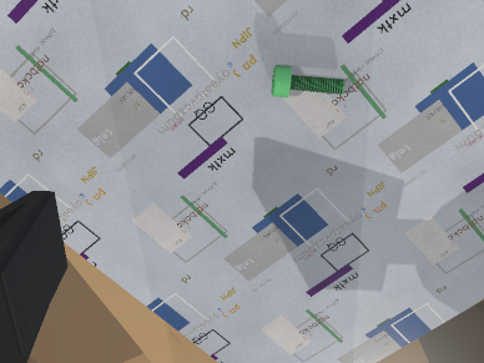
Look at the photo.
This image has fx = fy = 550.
Q: displacement to the spot at (336,338), fingertip origin, gripper axes
Measure in inches.
A: right 0.9, down 4.2, forward 3.0
Q: is it lined up with the book near (183,119) within 0.9 inches or not
True or false?
A: False
Q: If the gripper moves 7 inches in the direction it points, is it still short of the book near (183,119), or not? True or false?
A: False
